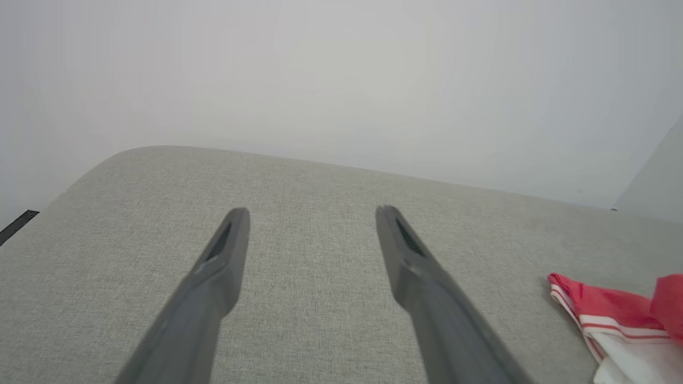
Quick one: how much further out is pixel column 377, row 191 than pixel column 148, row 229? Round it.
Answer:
Around 0.13 m
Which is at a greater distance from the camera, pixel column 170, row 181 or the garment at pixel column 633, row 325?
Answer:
Pixel column 170, row 181
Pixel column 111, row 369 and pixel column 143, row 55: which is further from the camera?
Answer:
Pixel column 143, row 55
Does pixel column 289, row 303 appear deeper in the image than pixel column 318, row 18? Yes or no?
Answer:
No
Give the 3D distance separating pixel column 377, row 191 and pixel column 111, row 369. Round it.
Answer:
Around 0.33 m
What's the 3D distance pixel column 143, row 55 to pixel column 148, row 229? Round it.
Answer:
Around 0.40 m
